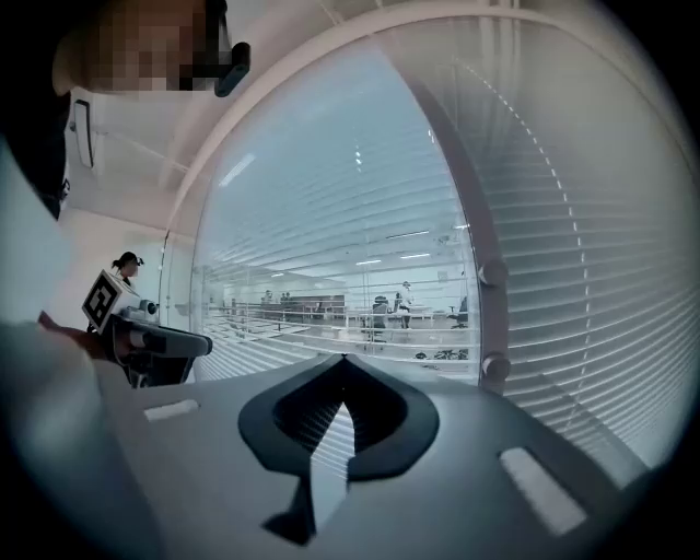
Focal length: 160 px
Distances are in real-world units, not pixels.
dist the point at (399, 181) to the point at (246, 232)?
~43.1 cm.
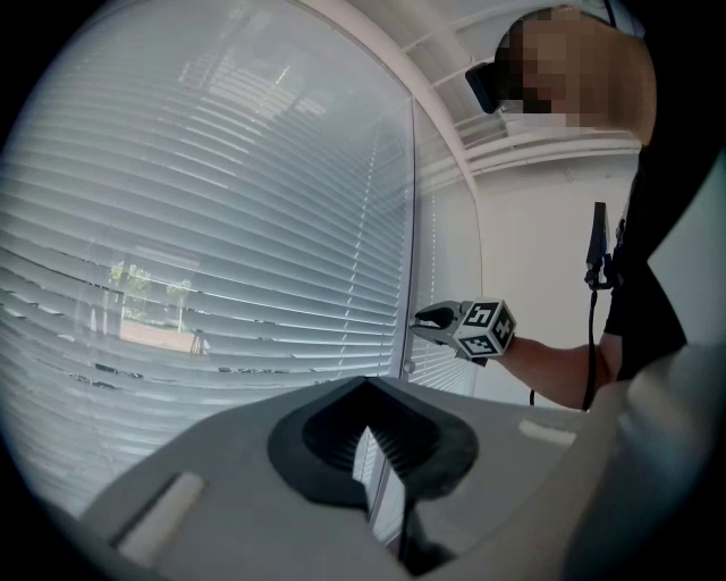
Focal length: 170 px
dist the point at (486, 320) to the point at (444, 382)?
~56.8 cm.
